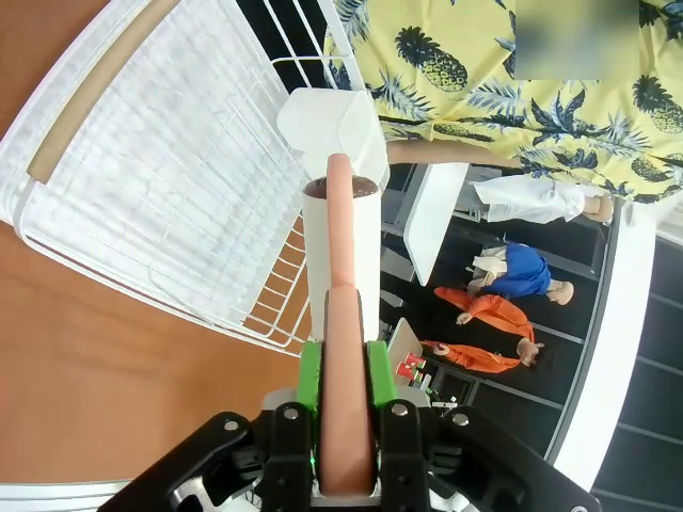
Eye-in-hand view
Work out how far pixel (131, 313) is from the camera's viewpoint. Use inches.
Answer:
Estimated at 15 in.
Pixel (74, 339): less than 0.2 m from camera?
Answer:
no
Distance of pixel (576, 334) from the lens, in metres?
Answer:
About 4.09 m from the camera.
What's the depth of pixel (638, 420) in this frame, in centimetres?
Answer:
It's 346 cm away.
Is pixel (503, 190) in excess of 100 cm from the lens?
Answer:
yes
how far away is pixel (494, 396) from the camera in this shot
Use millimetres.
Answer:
It's roughly 4201 mm from the lens.
